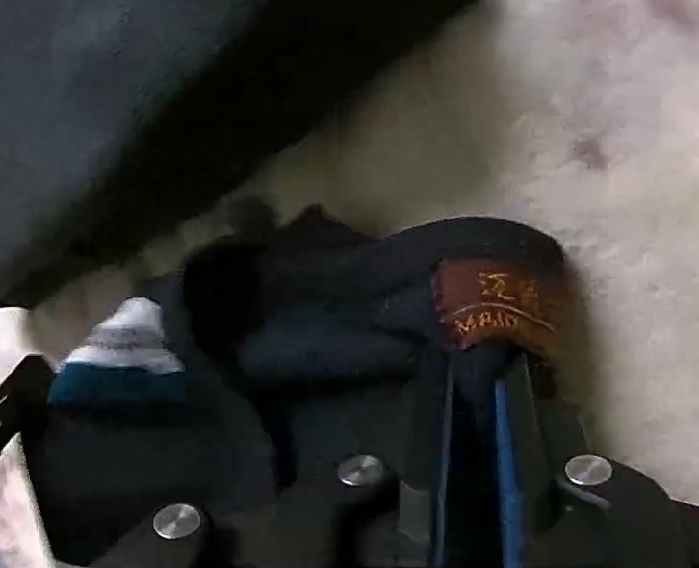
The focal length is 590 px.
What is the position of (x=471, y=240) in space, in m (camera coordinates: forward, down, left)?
(0.134, -0.010, -0.028)

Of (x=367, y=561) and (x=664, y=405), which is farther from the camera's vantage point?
(x=664, y=405)

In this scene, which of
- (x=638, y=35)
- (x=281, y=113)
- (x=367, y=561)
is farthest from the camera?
(x=281, y=113)

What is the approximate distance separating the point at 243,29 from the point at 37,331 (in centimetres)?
28.3

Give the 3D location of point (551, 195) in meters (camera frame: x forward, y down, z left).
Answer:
(0.143, -0.022, -0.050)

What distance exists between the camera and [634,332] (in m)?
0.134

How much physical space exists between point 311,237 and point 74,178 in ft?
0.289

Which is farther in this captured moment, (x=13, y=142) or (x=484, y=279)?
(x=13, y=142)

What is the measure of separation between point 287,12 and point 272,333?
0.083 meters

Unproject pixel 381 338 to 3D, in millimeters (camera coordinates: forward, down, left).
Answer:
(144, 13, -8)

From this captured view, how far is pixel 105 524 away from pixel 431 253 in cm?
16.8

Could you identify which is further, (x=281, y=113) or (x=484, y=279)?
(x=281, y=113)

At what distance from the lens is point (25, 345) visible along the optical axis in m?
0.354

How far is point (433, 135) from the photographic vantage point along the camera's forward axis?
0.527 ft

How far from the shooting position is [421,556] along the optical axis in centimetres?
6.9

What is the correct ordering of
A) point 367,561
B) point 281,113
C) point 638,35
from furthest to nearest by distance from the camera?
point 281,113, point 638,35, point 367,561

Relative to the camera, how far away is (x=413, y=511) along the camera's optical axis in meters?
0.075

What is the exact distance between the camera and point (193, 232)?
0.228m

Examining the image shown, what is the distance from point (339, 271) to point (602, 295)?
0.218 feet

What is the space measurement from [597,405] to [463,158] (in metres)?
0.075

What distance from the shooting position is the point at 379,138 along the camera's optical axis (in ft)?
0.563

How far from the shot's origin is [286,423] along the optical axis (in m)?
0.166

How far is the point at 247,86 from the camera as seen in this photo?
0.153 meters
